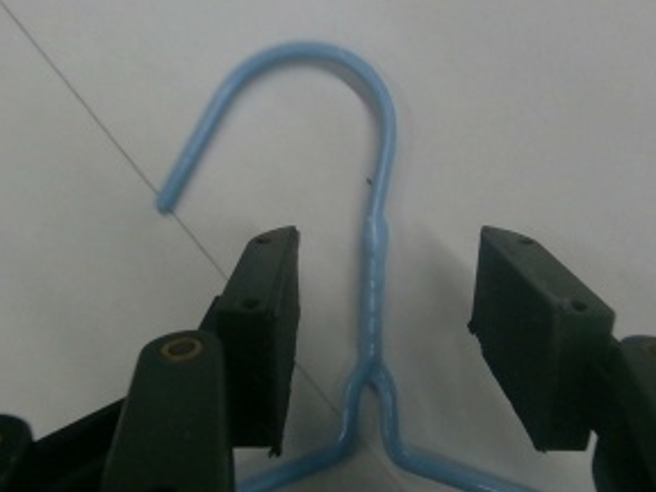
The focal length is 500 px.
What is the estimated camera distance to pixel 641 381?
0.060 m

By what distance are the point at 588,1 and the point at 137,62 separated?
12.2cm

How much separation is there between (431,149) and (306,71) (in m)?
0.039

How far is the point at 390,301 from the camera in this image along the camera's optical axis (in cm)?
12.2

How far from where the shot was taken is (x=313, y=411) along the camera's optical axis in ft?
0.391

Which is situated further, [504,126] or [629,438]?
[504,126]

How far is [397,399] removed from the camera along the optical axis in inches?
4.66

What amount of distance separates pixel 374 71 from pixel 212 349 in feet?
0.297

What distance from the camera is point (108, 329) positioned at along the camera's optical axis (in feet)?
0.413

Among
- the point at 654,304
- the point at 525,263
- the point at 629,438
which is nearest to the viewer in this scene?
the point at 629,438

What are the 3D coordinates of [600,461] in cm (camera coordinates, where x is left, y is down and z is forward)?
(-3.8, 3.0, 6.8)

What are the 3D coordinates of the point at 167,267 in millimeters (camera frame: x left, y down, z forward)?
(41, 5, 127)

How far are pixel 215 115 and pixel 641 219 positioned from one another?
4.37 inches

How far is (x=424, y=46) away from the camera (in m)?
0.130

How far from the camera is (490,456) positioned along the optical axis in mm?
115

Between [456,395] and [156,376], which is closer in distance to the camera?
[156,376]

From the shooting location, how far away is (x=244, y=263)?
8.4 cm

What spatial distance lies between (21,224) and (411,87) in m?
0.108

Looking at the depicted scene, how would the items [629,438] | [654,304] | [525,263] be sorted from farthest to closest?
[654,304] > [525,263] > [629,438]

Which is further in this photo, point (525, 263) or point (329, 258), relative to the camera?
point (329, 258)

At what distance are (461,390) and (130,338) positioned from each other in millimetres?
82

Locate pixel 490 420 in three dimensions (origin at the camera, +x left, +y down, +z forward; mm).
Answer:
(-39, 41, 116)

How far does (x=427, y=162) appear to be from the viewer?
0.126 meters
